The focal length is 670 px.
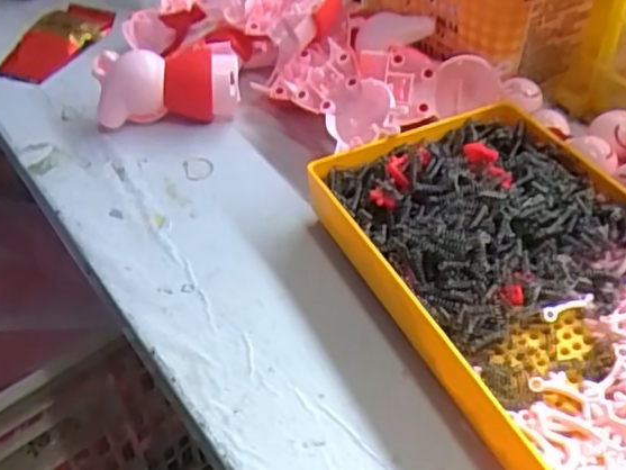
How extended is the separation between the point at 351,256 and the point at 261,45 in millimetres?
254

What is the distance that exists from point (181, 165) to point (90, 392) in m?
0.473

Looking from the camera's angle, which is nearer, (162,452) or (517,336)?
(517,336)

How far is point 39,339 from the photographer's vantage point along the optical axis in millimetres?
830

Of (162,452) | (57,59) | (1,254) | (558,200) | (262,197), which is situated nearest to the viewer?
(558,200)

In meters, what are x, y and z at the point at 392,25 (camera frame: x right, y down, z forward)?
(0.061, -0.162, 0.523)

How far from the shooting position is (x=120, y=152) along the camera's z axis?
0.485 meters

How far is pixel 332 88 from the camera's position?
468mm

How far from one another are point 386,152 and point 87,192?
205 mm

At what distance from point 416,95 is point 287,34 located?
0.387 ft

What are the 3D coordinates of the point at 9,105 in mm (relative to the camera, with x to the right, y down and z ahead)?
(-247, -106, 538)

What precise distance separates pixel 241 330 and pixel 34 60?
36.1 cm

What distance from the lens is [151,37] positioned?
0.594 metres

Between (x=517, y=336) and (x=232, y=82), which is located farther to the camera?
(x=232, y=82)

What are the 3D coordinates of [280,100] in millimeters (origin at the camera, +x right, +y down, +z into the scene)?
(-25, -101, 507)

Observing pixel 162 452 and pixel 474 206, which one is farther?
pixel 162 452

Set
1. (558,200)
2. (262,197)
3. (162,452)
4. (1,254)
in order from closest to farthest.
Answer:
(558,200) < (262,197) < (1,254) < (162,452)

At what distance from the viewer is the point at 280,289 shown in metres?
0.388

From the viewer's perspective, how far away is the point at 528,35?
48.1 cm

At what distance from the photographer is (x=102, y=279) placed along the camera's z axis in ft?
1.298

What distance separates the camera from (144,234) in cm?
42.2

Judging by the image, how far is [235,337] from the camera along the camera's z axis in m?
0.361

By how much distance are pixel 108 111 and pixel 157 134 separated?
4.0 cm
